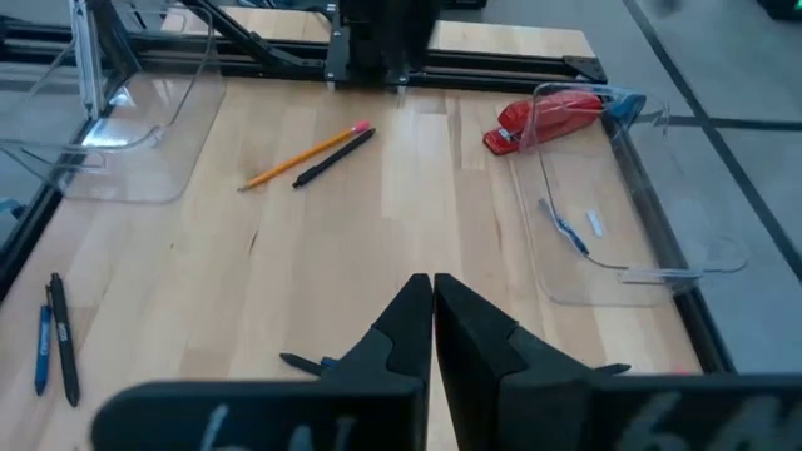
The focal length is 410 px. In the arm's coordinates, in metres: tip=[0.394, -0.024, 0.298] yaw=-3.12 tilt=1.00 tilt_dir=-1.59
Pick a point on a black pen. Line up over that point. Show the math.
Black pen: pixel (301, 363)
Going straight down, the gripper lands: below the image
Offset right in the image ~ -0.085 m
Offset up in the image ~ 0.073 m
Image right, in the arm's axes = (cos(yaw), sin(yaw)) = (cos(-3.12), sin(-3.12)) = (-1.000, -0.022)
Image up, in the arm's axes = (-sin(yaw), cos(yaw)) = (0.022, -1.000)
Move = offset right * image right + offset up * image up = -0.085 * (-1.000, -0.022) + 0.073 * (0.022, -1.000) = (0.087, -0.071) m
Goal = tip + move = (0.394, -0.024) + (0.087, -0.071) = (0.481, -0.095) m
Length of the move = sqrt(0.087**2 + (-0.071)**2) = 0.112 m
Lined up to begin with (within 0.02 m)? 0.112 >= 0.02, so no
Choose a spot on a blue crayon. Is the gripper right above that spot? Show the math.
Blue crayon: pixel (570, 232)
Going straight down, the gripper lands: below the image
Offset right in the image ~ 0.217 m
Offset up in the image ~ 0.239 m
Image right, in the arm's axes = (cos(yaw), sin(yaw)) = (cos(-3.12), sin(-3.12)) = (-1.000, -0.022)
Image up, in the arm's axes = (-sin(yaw), cos(yaw)) = (0.022, -1.000)
Move = offset right * image right + offset up * image up = 0.217 * (-1.000, -0.022) + 0.239 * (0.022, -1.000) = (-0.212, -0.244) m
Goal = tip + move = (0.394, -0.024) + (-0.212, -0.244) = (0.182, -0.268) m
Length of the move = sqrt((-0.212)**2 + (-0.244)**2) = 0.323 m
Lined up (within 0.02 m)? 0.323 >= 0.02, so no
